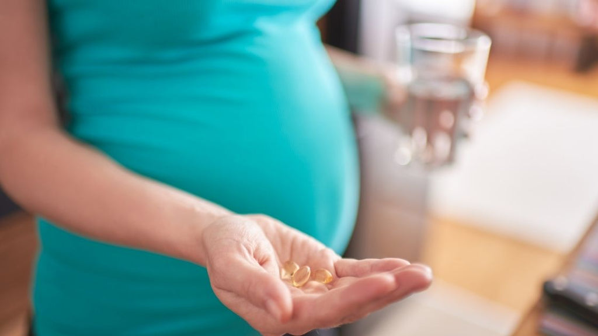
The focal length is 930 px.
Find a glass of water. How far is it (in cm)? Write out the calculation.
Position in the image: (438, 89)
Edge pixels: (425, 167), (449, 24)
Size in the image = √((449 - 425)² + (167 - 24)²) = 145 px
True size ≈ 11.5 cm
Distance = focal length × true size / size in the image = 930 × 11.5 / 145 = 73.8 cm
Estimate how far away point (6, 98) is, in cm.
57.1
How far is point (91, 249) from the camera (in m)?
0.62
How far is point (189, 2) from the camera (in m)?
0.59
